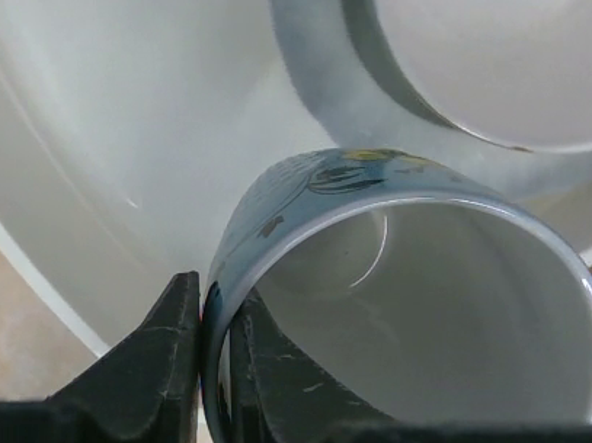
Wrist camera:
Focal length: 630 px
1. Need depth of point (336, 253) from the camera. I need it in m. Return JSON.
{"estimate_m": 0.191}
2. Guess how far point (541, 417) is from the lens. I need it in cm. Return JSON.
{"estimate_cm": 14.5}
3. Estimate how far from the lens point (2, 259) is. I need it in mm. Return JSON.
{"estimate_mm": 320}
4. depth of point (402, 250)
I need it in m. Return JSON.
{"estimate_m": 0.185}
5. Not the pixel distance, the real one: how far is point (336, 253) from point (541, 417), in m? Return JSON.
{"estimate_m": 0.070}
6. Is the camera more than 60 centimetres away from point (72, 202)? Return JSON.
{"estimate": false}
